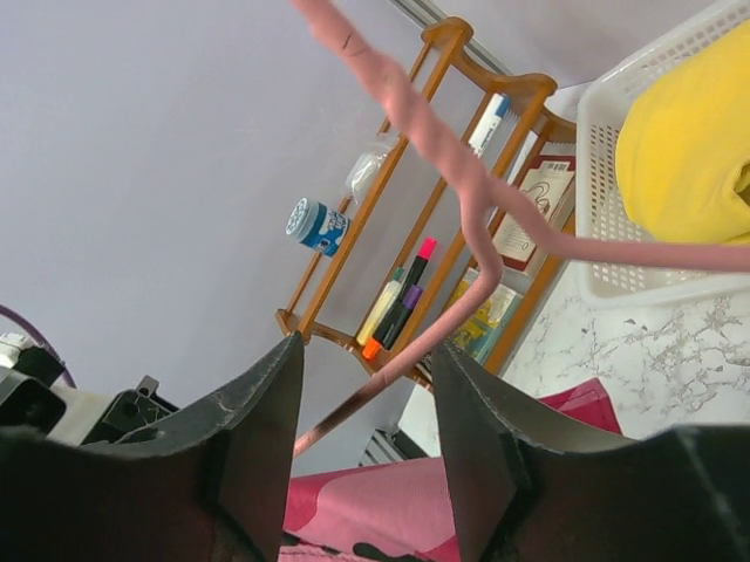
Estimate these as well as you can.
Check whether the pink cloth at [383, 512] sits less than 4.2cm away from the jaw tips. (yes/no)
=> no
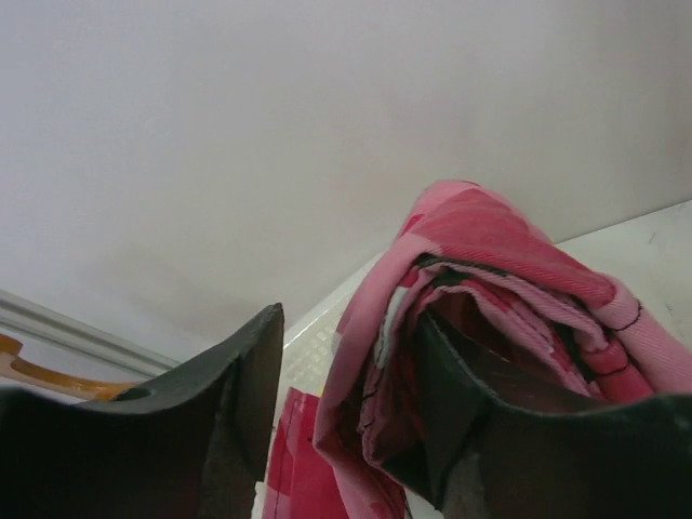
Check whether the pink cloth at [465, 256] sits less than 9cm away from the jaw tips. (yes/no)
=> yes
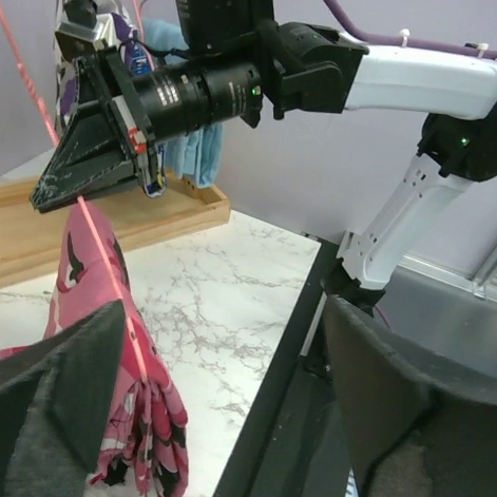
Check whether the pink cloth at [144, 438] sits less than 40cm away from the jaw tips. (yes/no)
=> yes
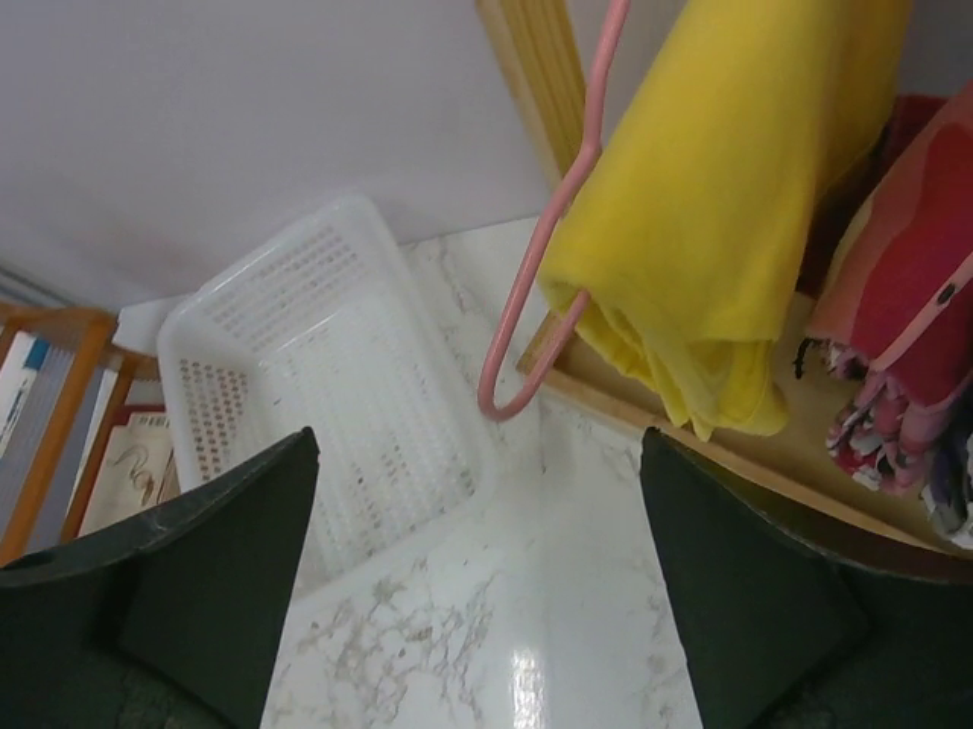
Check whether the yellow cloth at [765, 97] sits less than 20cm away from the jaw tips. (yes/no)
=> yes
